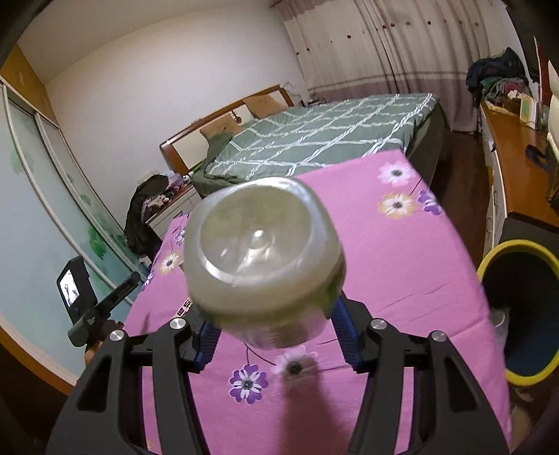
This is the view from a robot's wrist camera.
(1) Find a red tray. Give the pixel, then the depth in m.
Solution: not in view
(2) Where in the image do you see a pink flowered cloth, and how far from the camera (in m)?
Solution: (402, 266), 0.226 m
